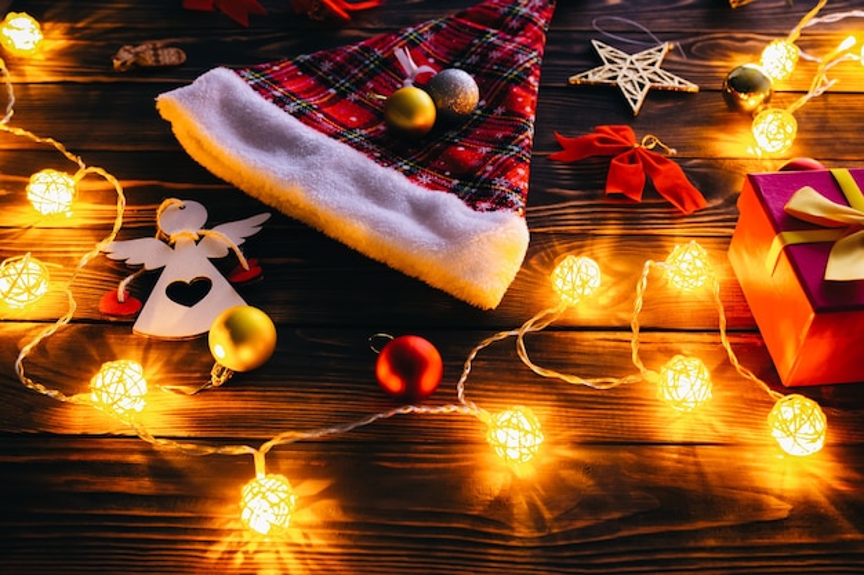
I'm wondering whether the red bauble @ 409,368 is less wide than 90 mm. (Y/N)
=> Y
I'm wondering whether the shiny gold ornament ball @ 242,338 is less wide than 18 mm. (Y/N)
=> N
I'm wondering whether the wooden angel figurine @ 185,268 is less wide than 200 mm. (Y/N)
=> Y
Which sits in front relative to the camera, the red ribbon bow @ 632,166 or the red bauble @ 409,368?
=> the red bauble
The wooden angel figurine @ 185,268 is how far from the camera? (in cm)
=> 82.2 cm
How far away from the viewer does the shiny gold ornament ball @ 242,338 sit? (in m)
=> 0.759 m
